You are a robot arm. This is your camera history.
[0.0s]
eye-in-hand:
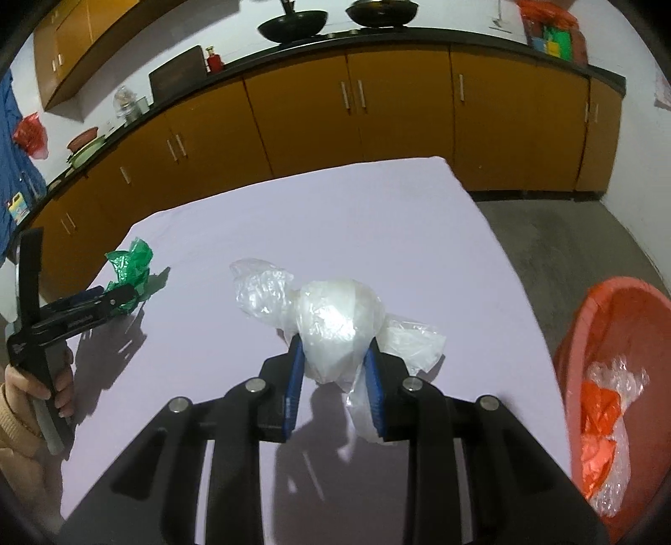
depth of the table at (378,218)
About 24.0 cm

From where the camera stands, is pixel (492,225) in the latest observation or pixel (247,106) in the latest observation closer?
Pixel (247,106) in the latest observation

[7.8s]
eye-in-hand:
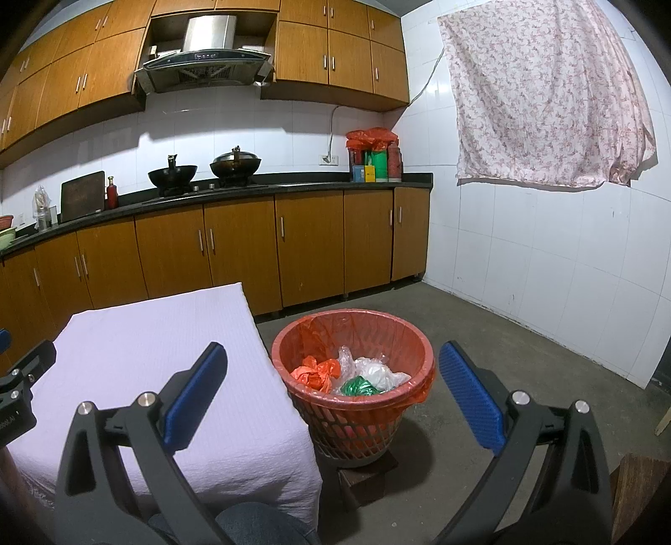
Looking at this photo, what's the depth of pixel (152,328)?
About 45.9 cm

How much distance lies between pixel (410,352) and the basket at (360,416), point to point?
About 19.3 cm

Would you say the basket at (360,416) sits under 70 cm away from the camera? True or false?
True

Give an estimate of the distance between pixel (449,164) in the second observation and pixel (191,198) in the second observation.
About 163.9 cm

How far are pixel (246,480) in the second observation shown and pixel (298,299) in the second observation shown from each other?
About 134.9 cm

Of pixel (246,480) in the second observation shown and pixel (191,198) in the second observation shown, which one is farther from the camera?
Pixel (191,198) in the second observation shown

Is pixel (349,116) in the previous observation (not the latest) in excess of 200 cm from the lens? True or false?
False

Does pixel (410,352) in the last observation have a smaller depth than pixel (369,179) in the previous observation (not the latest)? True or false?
False

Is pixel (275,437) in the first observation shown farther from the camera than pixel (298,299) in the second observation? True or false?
False

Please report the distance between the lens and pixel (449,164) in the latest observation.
About 156.6 cm

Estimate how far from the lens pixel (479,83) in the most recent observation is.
About 110.6 cm

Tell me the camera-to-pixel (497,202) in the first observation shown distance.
About 104.3 cm

